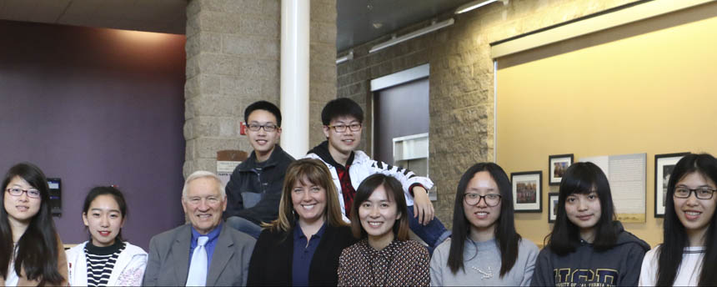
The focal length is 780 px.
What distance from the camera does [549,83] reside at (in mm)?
6859

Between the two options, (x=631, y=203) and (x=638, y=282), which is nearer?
(x=638, y=282)

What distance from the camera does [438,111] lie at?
8219 millimetres

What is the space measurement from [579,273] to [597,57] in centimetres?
403

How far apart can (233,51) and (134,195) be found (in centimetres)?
210

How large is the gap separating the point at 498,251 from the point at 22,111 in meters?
5.05

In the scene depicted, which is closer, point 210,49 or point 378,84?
point 210,49

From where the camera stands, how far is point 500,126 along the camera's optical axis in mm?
7434

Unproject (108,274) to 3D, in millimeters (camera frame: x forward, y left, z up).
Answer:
(3072, 984, -518)

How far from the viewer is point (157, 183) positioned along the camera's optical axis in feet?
23.0

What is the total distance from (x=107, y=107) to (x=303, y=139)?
97.7 inches

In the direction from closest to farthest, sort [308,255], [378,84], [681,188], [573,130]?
[681,188]
[308,255]
[573,130]
[378,84]

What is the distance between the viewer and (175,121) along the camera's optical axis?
7.07 metres

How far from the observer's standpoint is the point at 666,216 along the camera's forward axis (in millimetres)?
2631

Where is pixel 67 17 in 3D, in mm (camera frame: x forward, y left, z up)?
(6441, 2402, 1044)

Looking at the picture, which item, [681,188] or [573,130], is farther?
[573,130]

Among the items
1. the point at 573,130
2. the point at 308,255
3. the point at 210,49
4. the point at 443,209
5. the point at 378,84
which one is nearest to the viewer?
the point at 308,255

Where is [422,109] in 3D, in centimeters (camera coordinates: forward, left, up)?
(882, -72, 38)

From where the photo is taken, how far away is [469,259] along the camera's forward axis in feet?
9.56

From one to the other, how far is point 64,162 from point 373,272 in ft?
15.0

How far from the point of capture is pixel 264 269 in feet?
9.99

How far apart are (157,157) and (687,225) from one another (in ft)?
17.4

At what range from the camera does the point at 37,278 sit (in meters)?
3.02
